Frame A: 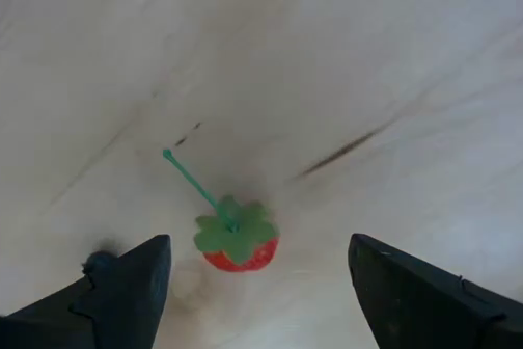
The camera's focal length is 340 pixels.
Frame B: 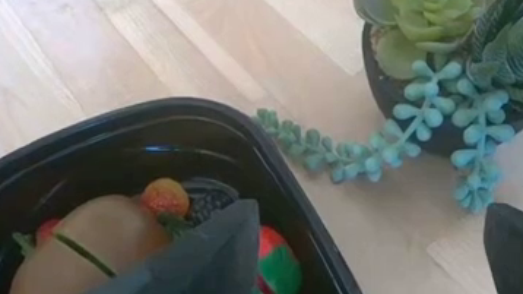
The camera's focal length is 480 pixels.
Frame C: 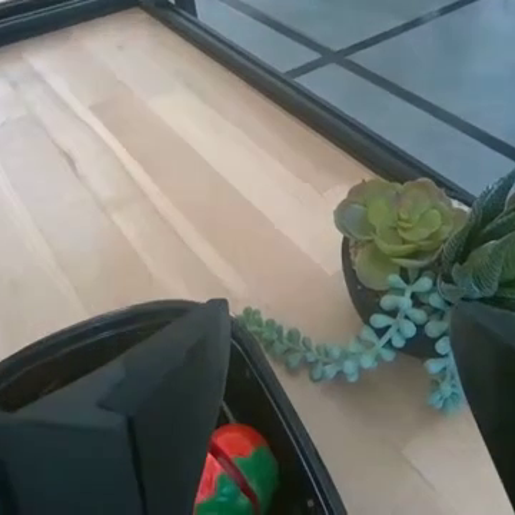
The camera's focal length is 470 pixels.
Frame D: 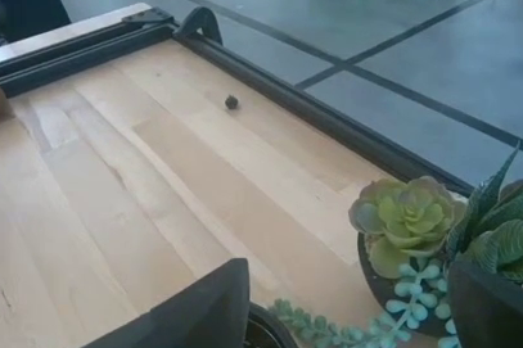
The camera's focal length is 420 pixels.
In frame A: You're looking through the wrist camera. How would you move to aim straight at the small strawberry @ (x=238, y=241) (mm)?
4 millimeters left and 4 millimeters up

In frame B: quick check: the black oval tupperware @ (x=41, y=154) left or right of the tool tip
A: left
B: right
A

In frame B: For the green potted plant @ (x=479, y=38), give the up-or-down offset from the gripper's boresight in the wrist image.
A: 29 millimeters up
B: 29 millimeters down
A

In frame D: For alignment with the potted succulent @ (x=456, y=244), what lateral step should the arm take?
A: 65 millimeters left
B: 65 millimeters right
B

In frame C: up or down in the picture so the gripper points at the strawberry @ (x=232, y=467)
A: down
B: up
A

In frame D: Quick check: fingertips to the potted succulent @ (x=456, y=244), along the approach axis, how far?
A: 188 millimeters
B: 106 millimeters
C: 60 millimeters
B

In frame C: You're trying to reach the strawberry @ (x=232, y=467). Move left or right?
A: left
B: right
A

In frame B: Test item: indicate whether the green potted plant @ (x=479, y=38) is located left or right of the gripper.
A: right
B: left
A

